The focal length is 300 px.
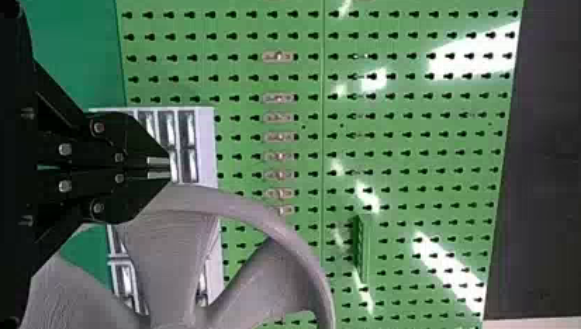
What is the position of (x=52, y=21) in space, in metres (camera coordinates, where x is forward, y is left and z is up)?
(0.520, 0.409, 0.246)

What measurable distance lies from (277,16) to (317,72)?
0.164 metres

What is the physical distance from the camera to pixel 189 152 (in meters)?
0.630

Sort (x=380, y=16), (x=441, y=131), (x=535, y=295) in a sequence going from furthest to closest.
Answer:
(x=535, y=295), (x=441, y=131), (x=380, y=16)

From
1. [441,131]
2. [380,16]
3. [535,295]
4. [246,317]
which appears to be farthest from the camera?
[535,295]

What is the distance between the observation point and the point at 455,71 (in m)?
0.772

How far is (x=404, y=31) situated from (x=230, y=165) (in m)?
0.553

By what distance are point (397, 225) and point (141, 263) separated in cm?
73.5

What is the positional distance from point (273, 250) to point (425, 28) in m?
0.719

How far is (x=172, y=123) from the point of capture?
62.2cm

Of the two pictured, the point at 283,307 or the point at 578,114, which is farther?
the point at 578,114

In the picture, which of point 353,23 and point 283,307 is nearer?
point 283,307

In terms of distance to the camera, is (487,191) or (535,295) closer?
(487,191)

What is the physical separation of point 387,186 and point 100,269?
71.4 cm

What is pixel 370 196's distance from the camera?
2.708ft

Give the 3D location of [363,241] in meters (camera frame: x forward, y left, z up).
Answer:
(0.783, -0.189, -0.198)

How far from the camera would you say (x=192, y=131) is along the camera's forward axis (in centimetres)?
62.6

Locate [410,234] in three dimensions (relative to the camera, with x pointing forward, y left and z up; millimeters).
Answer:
(850, -336, -196)

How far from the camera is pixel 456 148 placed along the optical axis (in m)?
0.809

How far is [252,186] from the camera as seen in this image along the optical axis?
80.9 cm

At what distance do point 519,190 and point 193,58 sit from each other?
3.321ft

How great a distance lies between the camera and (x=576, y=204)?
92.5 cm

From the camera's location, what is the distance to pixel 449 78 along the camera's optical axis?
78.8 centimetres
